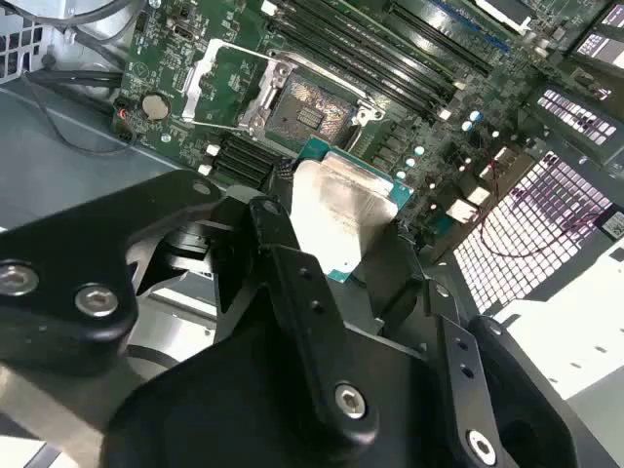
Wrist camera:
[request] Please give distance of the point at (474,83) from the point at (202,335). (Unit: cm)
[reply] 35.9 cm
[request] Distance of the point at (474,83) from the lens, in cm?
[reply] 29.4 cm
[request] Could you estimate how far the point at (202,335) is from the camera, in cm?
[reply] 42.5 cm
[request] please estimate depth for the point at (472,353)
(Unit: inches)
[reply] 3.5 in
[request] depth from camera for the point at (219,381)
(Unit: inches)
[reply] 2.5 in
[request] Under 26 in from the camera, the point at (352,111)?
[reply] Yes
